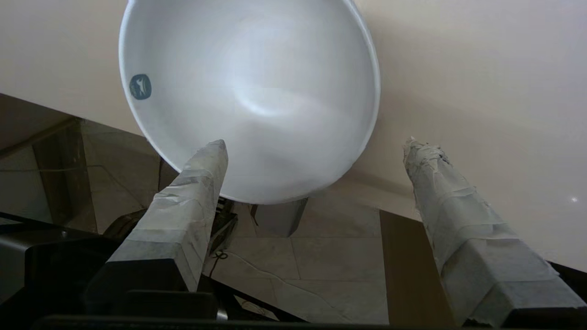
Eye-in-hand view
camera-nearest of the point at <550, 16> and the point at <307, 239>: The point at <550, 16>
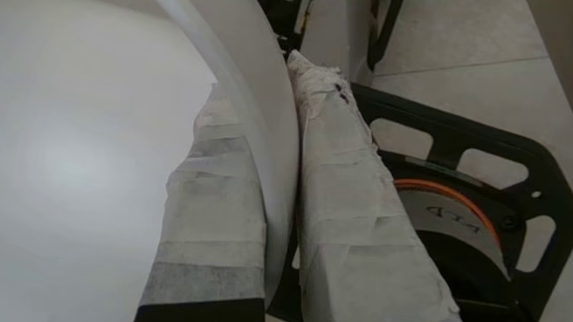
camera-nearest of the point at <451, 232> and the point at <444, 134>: The point at <451, 232>
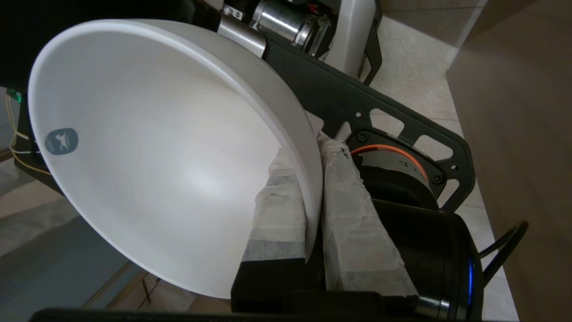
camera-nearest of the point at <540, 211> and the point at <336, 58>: The point at <540, 211>
